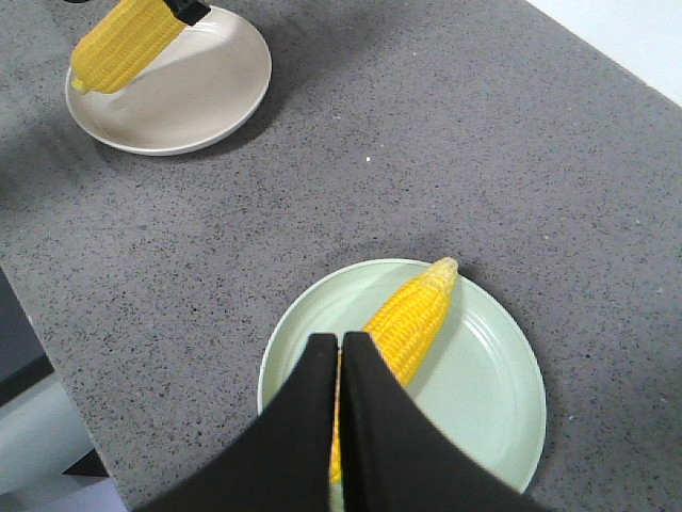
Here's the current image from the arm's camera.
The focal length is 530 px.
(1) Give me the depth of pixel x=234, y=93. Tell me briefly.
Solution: That's 52.1 centimetres.
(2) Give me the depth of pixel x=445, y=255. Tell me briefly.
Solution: That's 44.5 centimetres.
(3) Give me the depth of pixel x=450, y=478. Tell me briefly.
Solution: That's 6.5 centimetres.
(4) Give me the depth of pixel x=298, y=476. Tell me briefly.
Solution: That's 6.5 centimetres.
